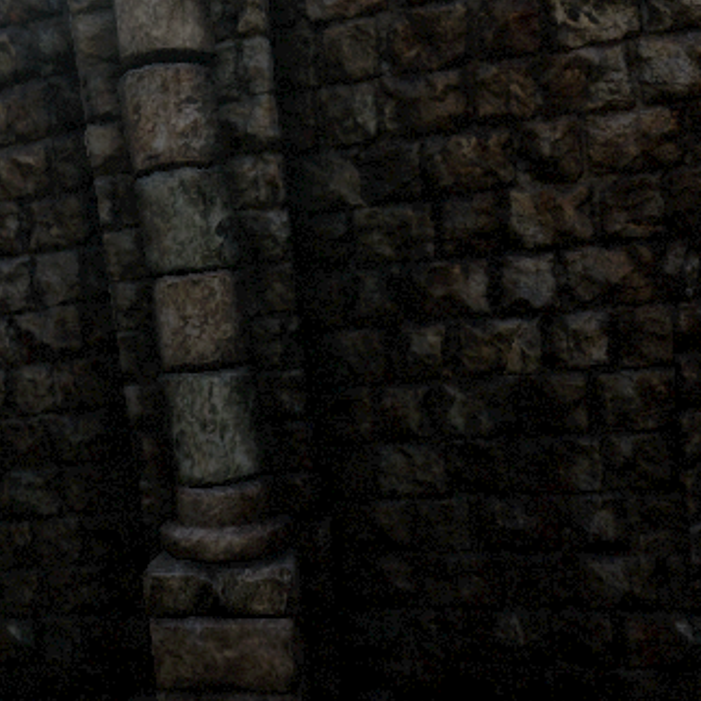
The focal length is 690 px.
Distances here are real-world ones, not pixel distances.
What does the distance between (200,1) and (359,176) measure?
1517mm

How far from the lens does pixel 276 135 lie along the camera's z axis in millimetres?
4429

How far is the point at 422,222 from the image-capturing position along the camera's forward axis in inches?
188

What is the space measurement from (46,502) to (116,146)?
2.85m

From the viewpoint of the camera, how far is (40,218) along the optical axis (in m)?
4.92

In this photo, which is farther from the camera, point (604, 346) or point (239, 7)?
point (604, 346)

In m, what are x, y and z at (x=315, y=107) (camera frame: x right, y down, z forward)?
(-0.26, -1.67, 4.71)

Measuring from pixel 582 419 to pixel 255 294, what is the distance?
235 centimetres

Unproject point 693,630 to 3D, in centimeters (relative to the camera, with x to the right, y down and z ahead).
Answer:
(223, 185, 507)

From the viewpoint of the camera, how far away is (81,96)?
4.45 metres

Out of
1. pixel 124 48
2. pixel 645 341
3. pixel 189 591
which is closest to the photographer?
pixel 124 48

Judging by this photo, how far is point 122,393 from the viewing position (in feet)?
16.8

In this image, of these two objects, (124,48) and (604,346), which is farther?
(604,346)

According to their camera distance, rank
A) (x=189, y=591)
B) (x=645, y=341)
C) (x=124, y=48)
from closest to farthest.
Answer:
(x=124, y=48), (x=189, y=591), (x=645, y=341)

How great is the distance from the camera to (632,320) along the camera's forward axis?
4801mm

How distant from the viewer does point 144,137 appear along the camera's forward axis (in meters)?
4.25

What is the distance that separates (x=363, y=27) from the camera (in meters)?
4.62

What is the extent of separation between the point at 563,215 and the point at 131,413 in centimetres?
321

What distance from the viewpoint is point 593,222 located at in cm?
472

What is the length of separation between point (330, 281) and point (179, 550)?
6.92 feet

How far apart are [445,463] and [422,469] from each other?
0.17m

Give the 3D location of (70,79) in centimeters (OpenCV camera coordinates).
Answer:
(-204, -198, 475)

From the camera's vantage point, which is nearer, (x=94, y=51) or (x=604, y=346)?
(x=94, y=51)
